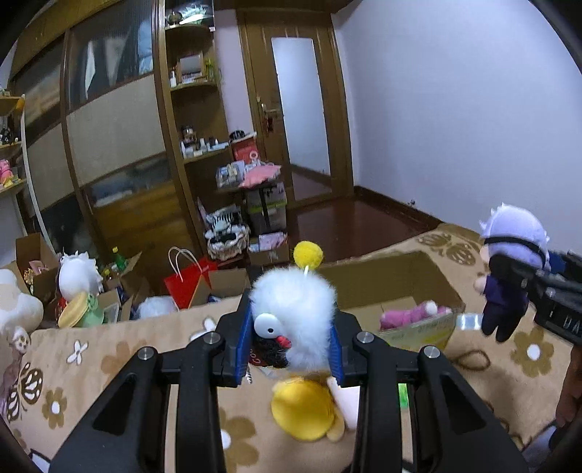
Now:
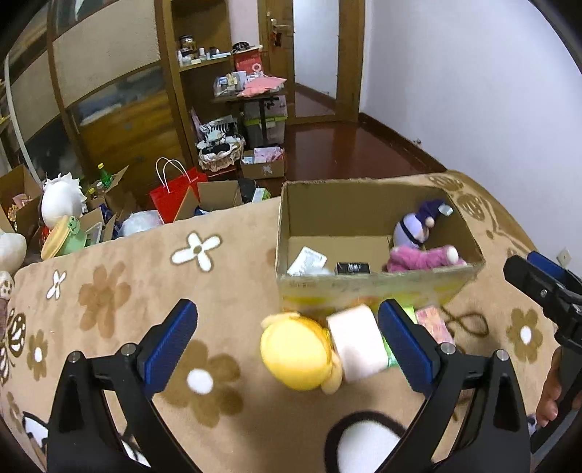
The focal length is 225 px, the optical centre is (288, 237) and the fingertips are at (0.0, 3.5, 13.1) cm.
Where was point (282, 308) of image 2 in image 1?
[289, 374]
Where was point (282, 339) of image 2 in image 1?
[289, 398]
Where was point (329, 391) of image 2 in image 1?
[334, 438]
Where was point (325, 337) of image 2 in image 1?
[325, 394]
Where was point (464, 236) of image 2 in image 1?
[446, 287]
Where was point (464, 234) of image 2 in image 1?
[445, 286]
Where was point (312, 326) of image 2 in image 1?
[313, 386]
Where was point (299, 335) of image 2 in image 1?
[303, 394]
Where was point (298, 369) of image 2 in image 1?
[305, 422]
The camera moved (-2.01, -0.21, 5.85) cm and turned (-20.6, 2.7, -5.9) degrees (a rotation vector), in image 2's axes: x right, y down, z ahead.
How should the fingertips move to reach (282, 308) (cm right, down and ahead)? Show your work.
In image 1: (289, 374)
Lens distortion: too large to triangulate
Depth by eye ≈ 24.6 cm
Right of the camera ≈ -0.7 cm
Down from the camera ≈ 8.0 cm
From the fingertips = (right, down, depth) - fingertips = (-0.7, 8.0, 24.6) - (0.0, 3.5, 13.1) = (-0.7, 4.5, 11.5) cm
Between the fingers? no
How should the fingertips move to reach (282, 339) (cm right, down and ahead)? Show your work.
In image 1: (289, 398)
Lens distortion: too large to triangulate
Depth by eye ≈ 21.7 cm
Right of the camera ≈ -0.6 cm
Down from the camera ≈ 10.6 cm
From the fingertips = (right, down, depth) - fingertips = (-0.6, 10.6, 21.7) - (0.0, 3.5, 13.1) = (-0.6, 7.1, 8.6) cm
Between the fingers? no
